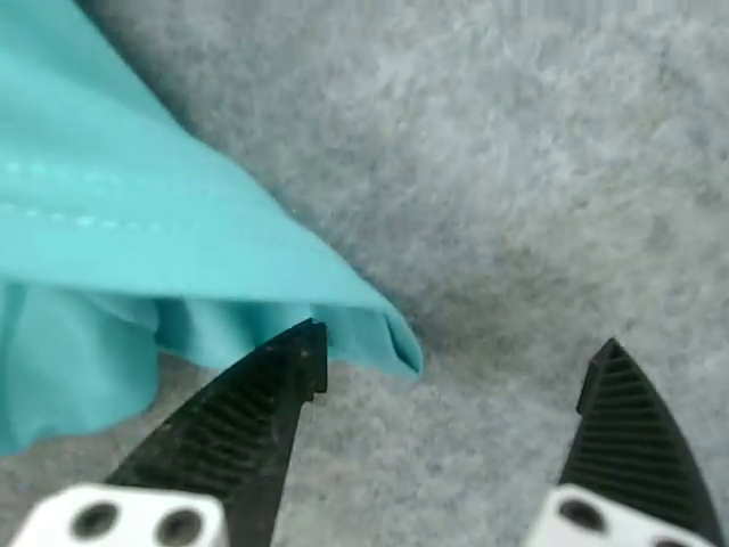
depth from camera for the point at (x=387, y=204) approx. 11.8 centimeters
So is the point at (x=480, y=241) further from the camera than 6.5 centimeters, would you say? Answer yes or no. yes
From the camera, how far is the point at (x=656, y=103)? approx. 10.6 centimeters
Estimate how far from the lens the point at (x=620, y=186) is. approx. 11.3 centimeters
